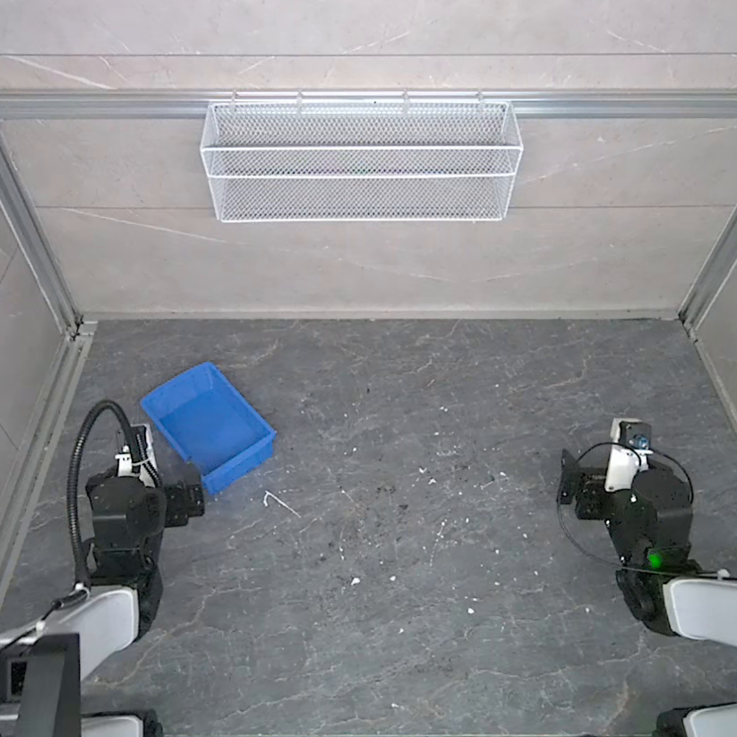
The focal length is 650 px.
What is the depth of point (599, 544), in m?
0.95
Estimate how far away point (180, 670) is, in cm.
83.3
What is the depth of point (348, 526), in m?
0.96
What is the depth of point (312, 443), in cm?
105.6
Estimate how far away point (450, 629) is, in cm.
86.5
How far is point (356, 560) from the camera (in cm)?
92.6
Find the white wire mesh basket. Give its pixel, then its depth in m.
(475, 173), 0.901 m
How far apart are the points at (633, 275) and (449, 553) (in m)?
0.65
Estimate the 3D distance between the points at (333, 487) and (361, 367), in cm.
25.0
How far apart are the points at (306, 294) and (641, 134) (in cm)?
62.0
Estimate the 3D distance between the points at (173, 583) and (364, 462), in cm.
33.5
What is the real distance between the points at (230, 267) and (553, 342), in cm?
60.8
